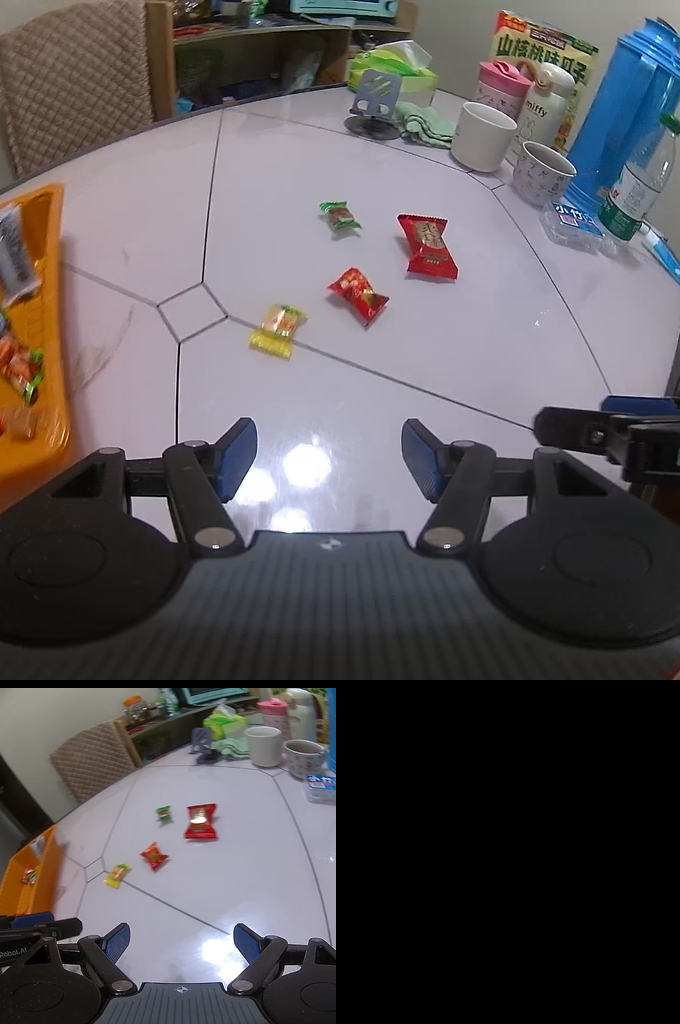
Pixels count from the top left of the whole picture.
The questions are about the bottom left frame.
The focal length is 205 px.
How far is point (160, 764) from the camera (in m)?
0.579
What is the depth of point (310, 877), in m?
0.237
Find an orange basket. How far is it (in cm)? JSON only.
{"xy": [9, 876], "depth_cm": 42.1}
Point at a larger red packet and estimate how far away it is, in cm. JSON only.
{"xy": [200, 821], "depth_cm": 31.8}
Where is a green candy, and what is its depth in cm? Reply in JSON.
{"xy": [164, 813], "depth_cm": 38.3}
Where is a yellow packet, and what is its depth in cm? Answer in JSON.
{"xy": [116, 875], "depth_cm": 33.2}
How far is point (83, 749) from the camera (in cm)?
91.1
